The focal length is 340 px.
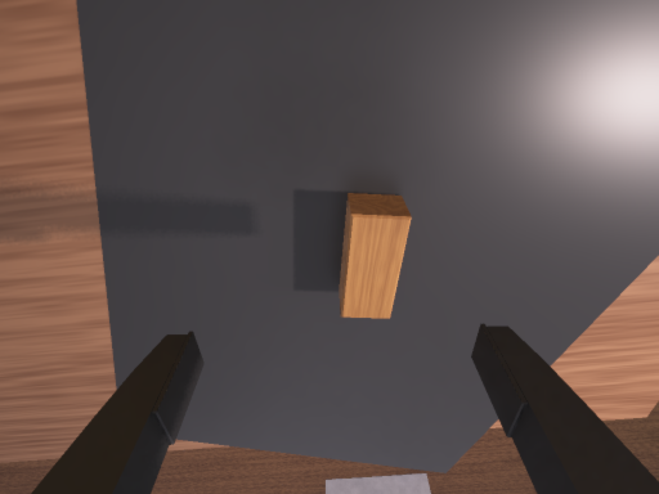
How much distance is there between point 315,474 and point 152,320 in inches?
97.71

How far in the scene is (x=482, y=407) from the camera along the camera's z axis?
0.298 m

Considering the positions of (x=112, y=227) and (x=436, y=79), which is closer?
(x=436, y=79)

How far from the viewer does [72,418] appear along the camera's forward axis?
0.986ft

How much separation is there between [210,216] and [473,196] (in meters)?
0.149

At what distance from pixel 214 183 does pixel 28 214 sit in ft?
0.360

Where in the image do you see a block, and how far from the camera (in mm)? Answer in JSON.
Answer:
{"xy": [372, 254], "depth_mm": 174}

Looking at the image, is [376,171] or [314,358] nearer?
[376,171]

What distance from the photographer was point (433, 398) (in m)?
0.290

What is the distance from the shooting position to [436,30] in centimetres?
14.5

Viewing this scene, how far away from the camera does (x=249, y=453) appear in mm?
2081

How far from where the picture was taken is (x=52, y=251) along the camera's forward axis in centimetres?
20.4

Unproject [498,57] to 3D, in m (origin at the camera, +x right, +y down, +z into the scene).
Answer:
(0.076, -0.085, 0.150)

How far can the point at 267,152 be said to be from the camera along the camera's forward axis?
17.2cm

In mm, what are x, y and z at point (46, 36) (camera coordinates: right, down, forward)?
(-122, -91, 144)

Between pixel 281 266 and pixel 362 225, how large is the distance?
7.0 centimetres

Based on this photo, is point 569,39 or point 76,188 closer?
point 569,39

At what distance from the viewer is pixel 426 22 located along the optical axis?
14.3 centimetres
